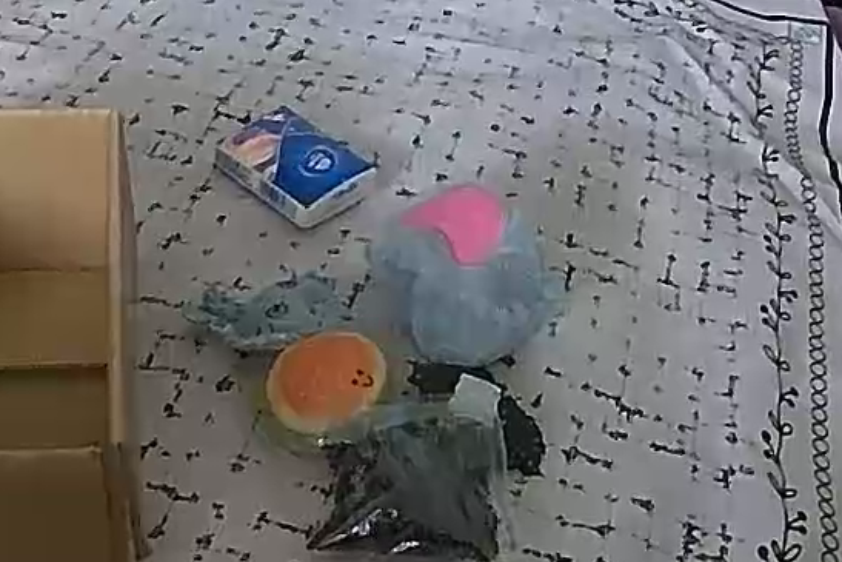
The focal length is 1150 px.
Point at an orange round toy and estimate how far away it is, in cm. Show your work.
Position in the image: (324, 378)
Opposite edges: (272, 414), (378, 348)
Span in the image = √((378 - 272)² + (414 - 348)²) = 125 px
True span ≈ 5.6 cm
Distance = focal length × true span / span in the image = 1150 × 5.6 / 125 = 51.5 cm
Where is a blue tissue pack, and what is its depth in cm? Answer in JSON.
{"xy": [280, 154], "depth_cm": 59.9}
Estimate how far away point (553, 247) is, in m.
0.622
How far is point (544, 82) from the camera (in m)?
0.736
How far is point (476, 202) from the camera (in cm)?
51.8
